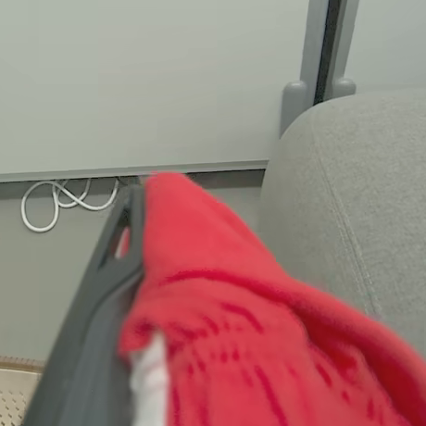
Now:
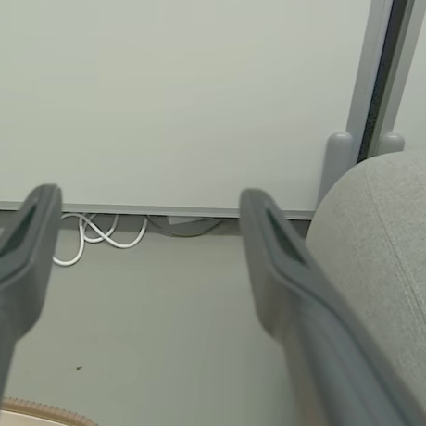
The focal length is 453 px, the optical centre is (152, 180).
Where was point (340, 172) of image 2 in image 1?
[291, 120]
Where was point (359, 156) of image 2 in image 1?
[313, 103]
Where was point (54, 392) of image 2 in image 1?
[39, 350]
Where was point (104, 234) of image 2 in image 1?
[77, 199]
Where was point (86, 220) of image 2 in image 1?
[59, 187]
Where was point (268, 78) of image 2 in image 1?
[221, 33]
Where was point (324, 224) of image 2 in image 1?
[274, 171]
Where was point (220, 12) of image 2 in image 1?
out of view
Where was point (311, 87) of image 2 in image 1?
[264, 39]
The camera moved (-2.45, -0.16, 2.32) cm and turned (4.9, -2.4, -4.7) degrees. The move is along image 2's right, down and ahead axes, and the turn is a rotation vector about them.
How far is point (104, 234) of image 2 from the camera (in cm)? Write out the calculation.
Match in image 1: (77, 199)
Lens distortion: small
With the camera's turn undone = (77, 199) rotated by (-4.9, 2.4, 4.7) degrees = (93, 232)
Parallax in x = 93 - 104 = -11 px
Pixels from centre = 93 - 152 = -59 px
Depth = (focal length * move right - pixels from centre * move ahead) / parallax = (453 * (-2.45) - (-59) * 2.32) / (-11) = (-1109.85 - (-136.88)) / (-11) = -972.97 / (-11) = 88.5 cm
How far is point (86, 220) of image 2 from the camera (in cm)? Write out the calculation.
Match in image 1: (59, 187)
Lens distortion: small
With the camera's turn undone = (59, 187) rotated by (-4.9, 2.4, 4.7) degrees = (76, 219)
Parallax in x = 76 - 86 = -10 px
Pixels from centre = 76 - 152 = -76 px
Depth = (focal length * move right - pixels from centre * move ahead) / parallax = (453 * (-2.45) - (-76) * 2.32) / (-10) = (-1109.85 - (-176.32)) / (-10) = -933.53 / (-10) = 93.4 cm
